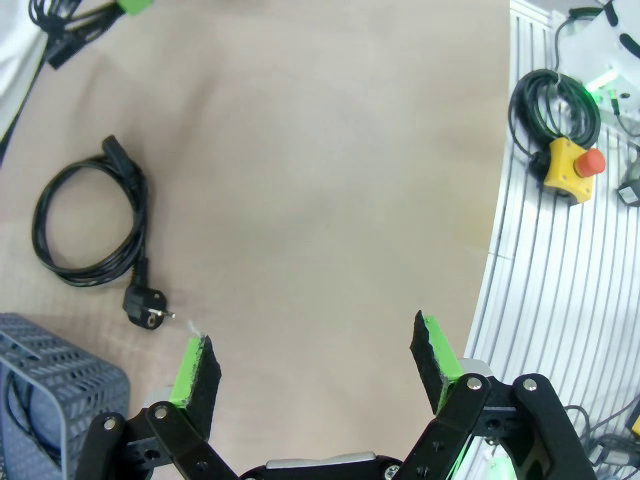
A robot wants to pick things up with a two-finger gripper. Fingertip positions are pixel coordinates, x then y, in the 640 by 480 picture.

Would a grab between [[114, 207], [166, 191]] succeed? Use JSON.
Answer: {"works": true}

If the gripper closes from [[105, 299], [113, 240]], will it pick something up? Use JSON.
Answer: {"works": true}

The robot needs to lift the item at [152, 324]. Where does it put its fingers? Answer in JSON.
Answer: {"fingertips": [[83, 297], [88, 256]]}

